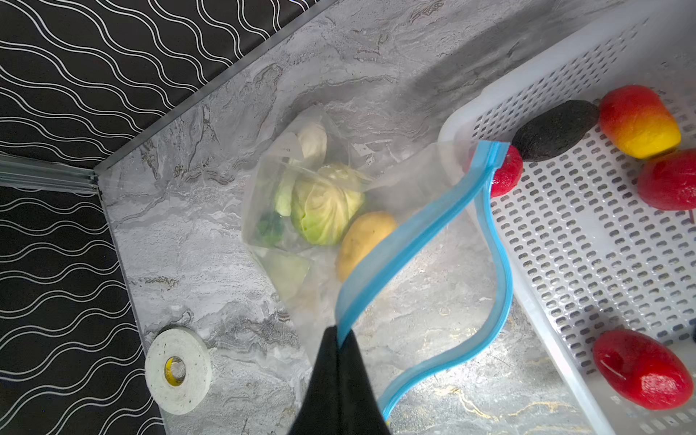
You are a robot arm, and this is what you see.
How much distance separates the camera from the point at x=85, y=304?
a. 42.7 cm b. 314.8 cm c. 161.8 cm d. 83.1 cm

a.

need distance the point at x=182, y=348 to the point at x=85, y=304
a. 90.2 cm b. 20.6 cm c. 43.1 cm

b.

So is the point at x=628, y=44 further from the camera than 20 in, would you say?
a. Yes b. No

b.

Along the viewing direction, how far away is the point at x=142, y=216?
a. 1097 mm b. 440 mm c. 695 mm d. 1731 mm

b.

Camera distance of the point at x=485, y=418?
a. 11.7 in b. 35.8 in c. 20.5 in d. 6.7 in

a.

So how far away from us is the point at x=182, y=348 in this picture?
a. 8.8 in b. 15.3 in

b.

